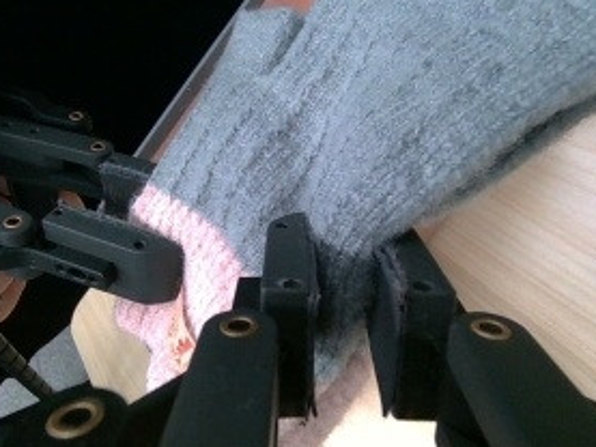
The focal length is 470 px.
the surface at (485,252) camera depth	27.0 cm
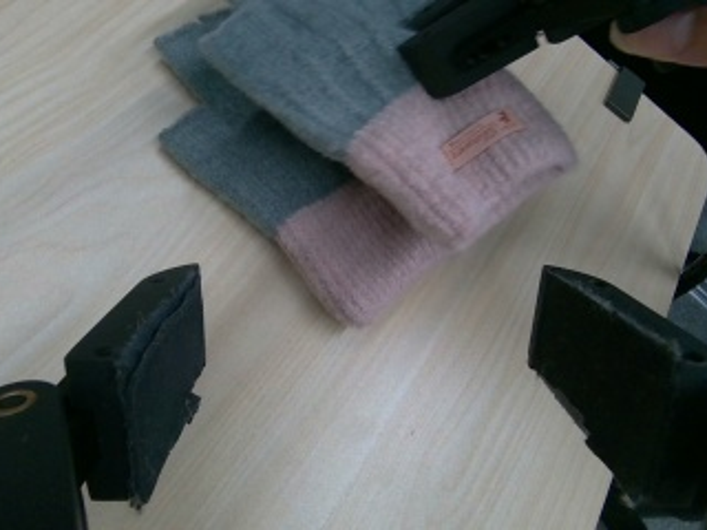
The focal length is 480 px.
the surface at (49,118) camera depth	18.6 cm
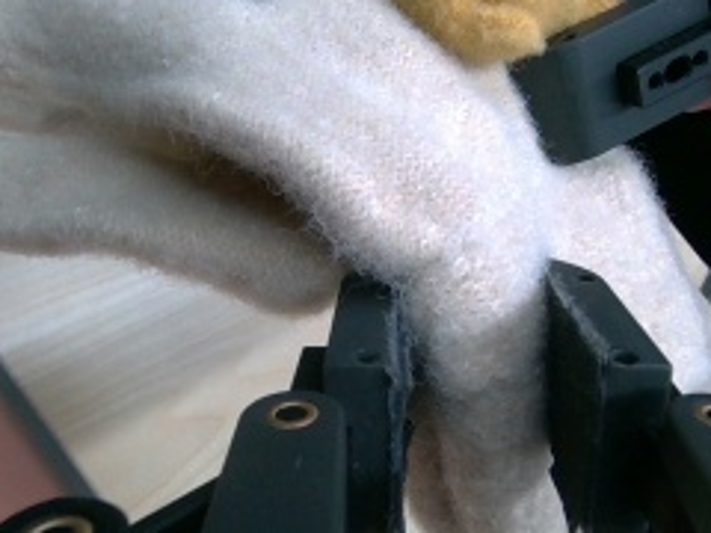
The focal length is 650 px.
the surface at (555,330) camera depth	8.9 cm
